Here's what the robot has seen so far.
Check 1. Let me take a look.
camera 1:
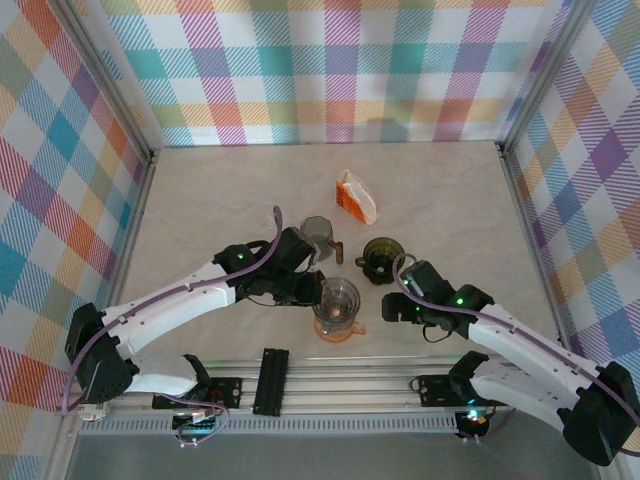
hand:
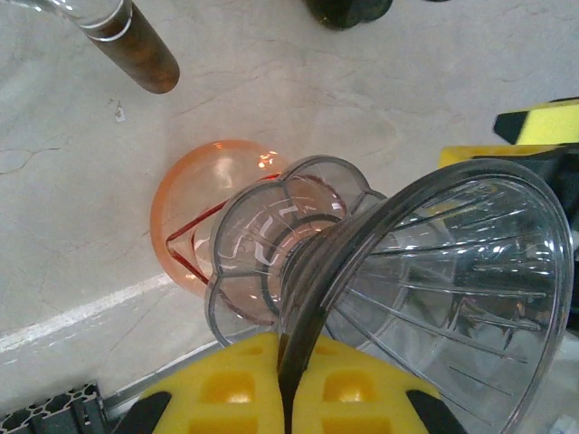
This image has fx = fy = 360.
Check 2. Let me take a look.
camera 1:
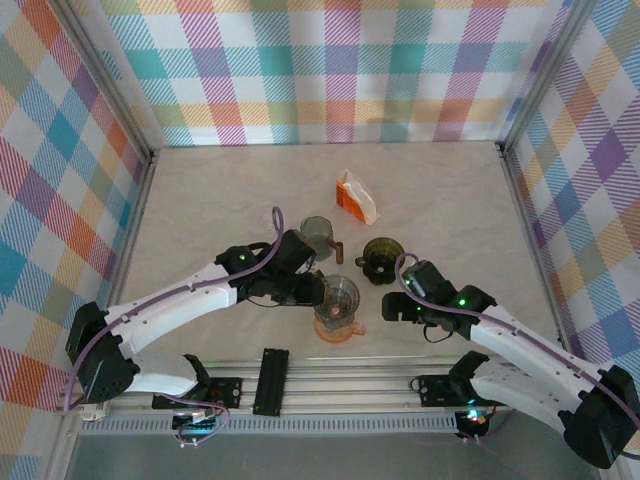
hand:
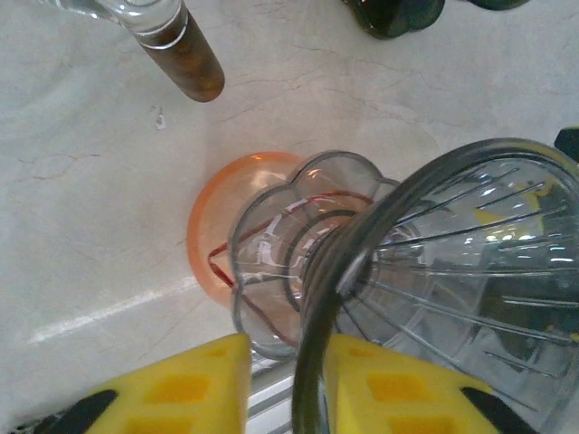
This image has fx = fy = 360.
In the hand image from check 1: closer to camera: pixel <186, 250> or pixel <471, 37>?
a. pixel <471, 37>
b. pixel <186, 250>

b

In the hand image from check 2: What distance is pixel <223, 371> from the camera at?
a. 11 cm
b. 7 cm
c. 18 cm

b

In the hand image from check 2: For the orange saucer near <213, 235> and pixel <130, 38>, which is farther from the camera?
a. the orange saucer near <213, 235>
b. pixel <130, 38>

a

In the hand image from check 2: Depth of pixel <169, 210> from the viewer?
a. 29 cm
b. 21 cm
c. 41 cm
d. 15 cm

b

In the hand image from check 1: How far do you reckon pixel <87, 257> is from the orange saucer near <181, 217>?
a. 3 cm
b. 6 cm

b

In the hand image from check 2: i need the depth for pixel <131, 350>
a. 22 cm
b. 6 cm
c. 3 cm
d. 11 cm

a

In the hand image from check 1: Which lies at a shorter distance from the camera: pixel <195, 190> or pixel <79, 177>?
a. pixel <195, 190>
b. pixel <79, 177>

b

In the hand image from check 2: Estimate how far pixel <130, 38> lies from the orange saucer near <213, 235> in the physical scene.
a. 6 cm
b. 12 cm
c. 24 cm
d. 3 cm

b

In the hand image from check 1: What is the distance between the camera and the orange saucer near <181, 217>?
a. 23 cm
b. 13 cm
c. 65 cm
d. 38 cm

a

